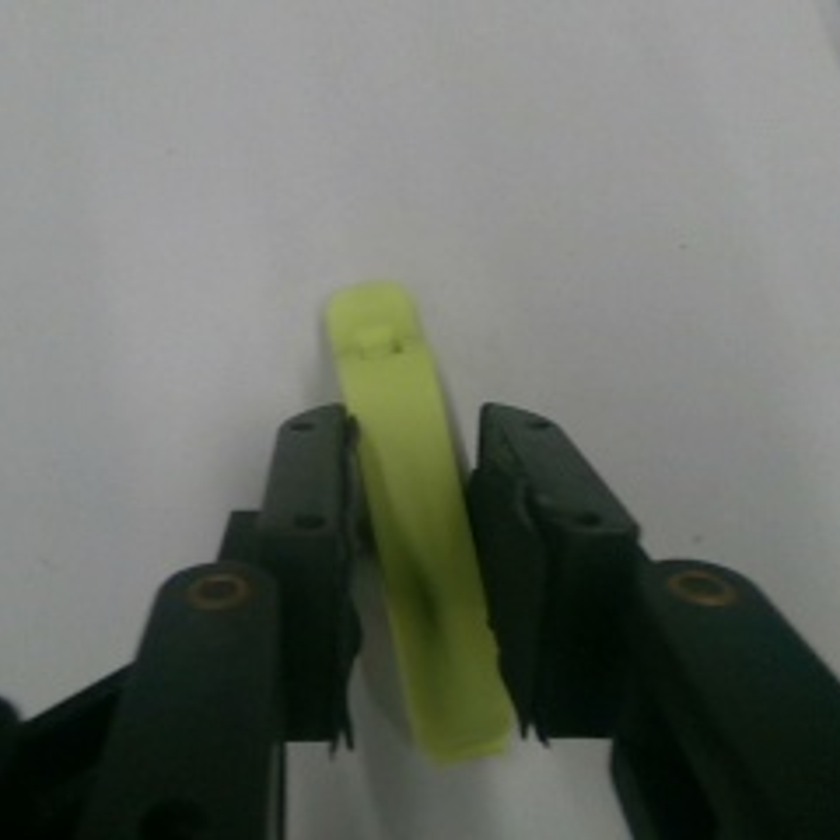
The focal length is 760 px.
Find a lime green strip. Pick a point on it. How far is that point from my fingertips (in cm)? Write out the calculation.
Where the fingertips would meet: pixel (405, 478), depth ~ 11.2 cm
Lime green strip: pixel (386, 358), depth ~ 9.8 cm
Forward = object depth - fingertip depth = 9.8 - 11.2 = -1.4 cm
Right of the fingertips ~ -0.3 cm
Down from the fingertips ~ -1.6 cm
Total distance = sqrt(forward**2 + right**2 + down**2) = sqrt((-1.4)**2 + (-0.3)**2 + (-1.6)**2) = 2.1 cm
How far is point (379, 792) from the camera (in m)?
0.106
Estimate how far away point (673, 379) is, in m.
0.115
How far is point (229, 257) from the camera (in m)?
0.120
